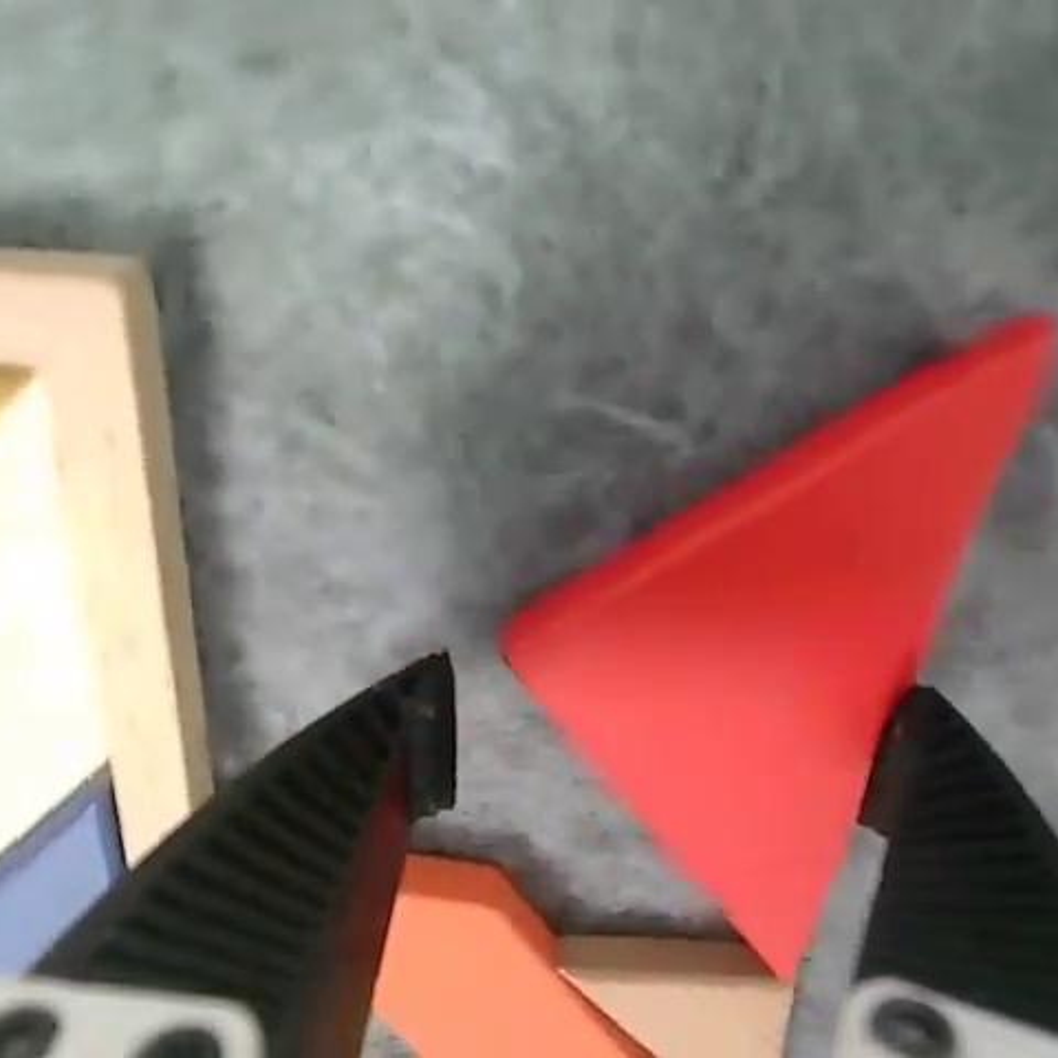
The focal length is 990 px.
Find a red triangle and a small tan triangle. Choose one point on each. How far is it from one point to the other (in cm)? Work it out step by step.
Red triangle: at (724, 666), depth ≈ 12.0 cm
Small tan triangle: at (691, 997), depth ≈ 14.3 cm
Gap in the image plane ≈ 5.0 cm
Depth gap = 14.3 - 12.0 = 2.3 cm
Distance = √(gap in the image plane² + depth gap²) = √(5.0² + 2.3²) = 5.5 cm
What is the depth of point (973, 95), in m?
0.098
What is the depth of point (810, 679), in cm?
12.0
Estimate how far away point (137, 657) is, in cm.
11.9
